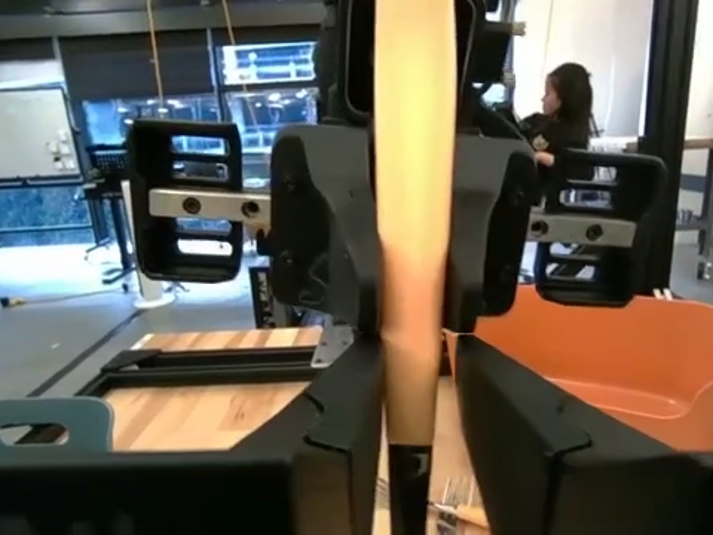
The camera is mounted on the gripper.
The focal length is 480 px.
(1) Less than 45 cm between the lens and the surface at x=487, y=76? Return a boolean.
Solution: true
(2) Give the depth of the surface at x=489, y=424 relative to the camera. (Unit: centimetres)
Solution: 8.2
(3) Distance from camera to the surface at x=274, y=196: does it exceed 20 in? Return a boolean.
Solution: false
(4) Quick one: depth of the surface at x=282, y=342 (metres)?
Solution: 0.742
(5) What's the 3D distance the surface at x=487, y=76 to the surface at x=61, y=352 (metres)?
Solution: 3.004
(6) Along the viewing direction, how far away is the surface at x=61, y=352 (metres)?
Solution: 2.642
